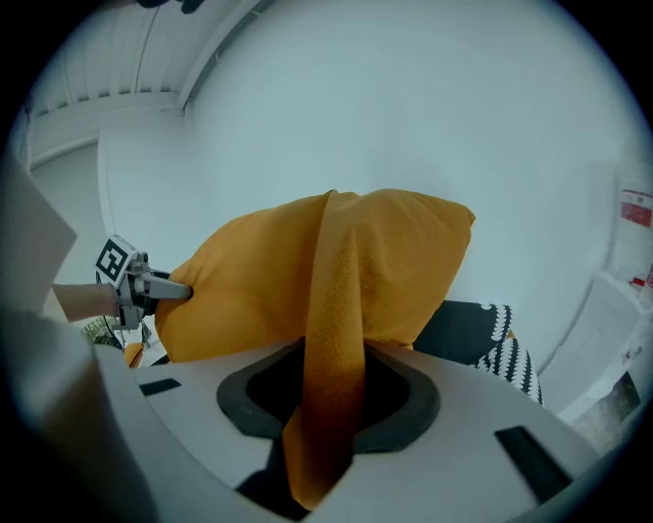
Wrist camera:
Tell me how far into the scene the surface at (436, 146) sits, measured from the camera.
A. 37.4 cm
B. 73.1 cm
A. 37.4 cm

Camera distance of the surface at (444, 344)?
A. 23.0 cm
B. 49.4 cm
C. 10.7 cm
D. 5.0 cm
B. 49.4 cm

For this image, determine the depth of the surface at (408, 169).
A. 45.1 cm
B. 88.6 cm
A. 45.1 cm

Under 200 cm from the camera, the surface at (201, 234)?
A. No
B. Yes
B. Yes

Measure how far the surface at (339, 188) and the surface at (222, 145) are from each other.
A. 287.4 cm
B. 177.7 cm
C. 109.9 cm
C. 109.9 cm

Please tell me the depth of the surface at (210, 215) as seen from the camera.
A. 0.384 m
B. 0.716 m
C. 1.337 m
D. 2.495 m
C. 1.337 m

